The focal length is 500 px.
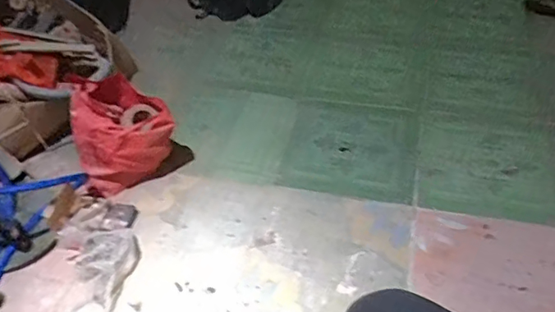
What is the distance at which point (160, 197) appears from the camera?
138.2 cm

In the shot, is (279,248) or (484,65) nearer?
(279,248)

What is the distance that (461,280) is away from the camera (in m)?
1.17

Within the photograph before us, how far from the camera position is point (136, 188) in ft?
4.60

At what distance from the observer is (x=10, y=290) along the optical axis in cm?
123.8

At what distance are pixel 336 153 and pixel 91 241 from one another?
699mm

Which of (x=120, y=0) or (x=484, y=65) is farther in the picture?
(x=120, y=0)

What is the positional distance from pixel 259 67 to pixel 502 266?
1021 millimetres

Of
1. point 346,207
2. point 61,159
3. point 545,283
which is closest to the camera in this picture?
point 545,283

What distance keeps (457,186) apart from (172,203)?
2.533ft

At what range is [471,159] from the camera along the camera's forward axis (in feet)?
4.50

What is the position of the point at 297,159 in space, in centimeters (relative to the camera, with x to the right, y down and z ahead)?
(5.8, 1.1, 146.5)

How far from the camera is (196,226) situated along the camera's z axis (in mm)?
1325

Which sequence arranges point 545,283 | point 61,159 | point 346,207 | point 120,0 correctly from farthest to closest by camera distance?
point 120,0, point 61,159, point 346,207, point 545,283

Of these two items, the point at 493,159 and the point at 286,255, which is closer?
the point at 286,255

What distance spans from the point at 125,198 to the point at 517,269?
1.01 metres

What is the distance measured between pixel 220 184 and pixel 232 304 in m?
0.38

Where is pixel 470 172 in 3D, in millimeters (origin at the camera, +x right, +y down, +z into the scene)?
(525, 43, 1369)

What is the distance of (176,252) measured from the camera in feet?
4.18

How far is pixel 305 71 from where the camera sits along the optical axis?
1.70m

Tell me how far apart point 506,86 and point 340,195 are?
0.60m

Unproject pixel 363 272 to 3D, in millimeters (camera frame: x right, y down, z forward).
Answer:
(203, 275, 1194)

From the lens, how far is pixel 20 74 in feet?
4.64
